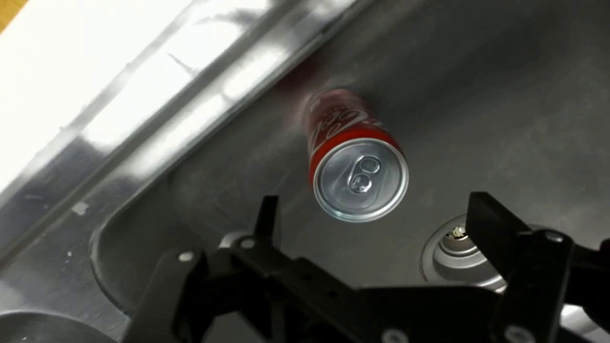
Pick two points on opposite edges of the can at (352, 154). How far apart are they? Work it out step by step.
True span ~ 5.0 cm
Edges: (309, 169), (395, 140)
Apparent span = sqrt((395 - 309)**2 + (169 - 140)**2) = 91 px
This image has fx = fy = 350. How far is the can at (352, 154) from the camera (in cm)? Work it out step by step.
Distance from the camera = focal length * true span / apparent span = 350 * 5.0 / 91 = 19.2 cm
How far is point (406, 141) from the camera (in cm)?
30.1
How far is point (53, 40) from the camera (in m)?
0.14
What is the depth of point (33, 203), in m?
0.17
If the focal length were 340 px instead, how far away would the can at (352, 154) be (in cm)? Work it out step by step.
Distance from the camera = focal length * true span / apparent span = 340 * 5.0 / 91 = 18.7 cm
